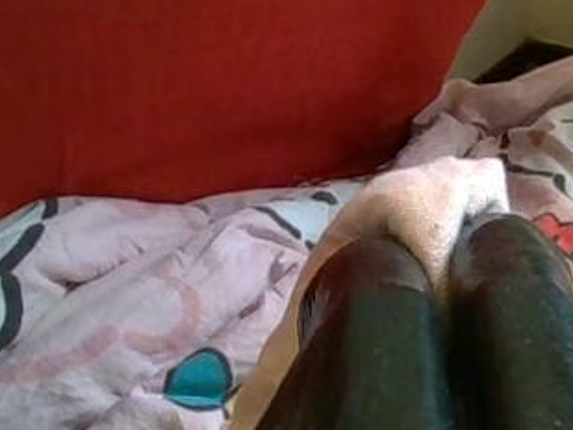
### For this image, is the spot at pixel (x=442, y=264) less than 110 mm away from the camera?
Yes.

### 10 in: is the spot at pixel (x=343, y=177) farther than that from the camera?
Yes.

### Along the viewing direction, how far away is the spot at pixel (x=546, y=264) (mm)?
Roughly 74 mm.

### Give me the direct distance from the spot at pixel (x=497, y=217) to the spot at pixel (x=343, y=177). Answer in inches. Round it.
Roughly 23 in.

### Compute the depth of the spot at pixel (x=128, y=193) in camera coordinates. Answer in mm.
Roughly 520 mm.

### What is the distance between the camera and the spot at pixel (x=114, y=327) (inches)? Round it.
Roughly 17 in.

